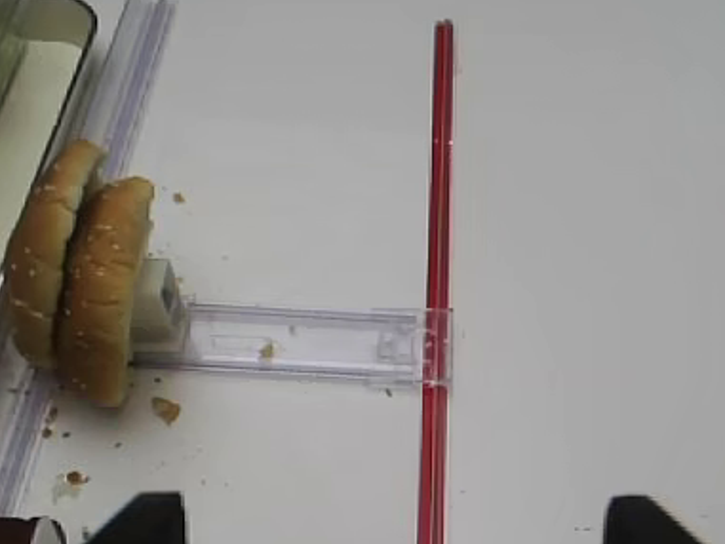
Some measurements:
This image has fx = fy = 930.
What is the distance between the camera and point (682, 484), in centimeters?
36.4 centimeters
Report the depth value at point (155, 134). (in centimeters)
48.7 centimeters
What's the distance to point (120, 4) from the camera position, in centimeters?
55.3 centimeters
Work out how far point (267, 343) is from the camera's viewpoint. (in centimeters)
40.5 centimeters
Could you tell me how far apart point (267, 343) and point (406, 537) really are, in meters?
0.106 meters
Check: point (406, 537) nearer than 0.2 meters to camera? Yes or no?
no
